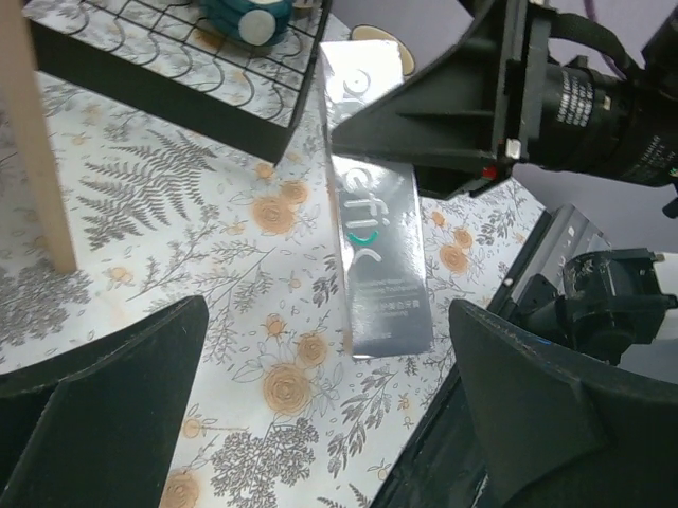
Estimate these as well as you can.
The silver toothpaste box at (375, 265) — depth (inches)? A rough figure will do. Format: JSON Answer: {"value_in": 8}
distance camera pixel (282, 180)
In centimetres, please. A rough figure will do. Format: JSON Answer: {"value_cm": 45}
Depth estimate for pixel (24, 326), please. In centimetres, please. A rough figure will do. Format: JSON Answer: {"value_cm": 29}
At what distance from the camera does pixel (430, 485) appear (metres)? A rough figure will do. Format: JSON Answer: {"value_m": 0.35}
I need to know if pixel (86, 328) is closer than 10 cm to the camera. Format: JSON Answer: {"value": false}
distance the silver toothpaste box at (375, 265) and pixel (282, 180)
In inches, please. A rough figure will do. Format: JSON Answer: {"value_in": 10}
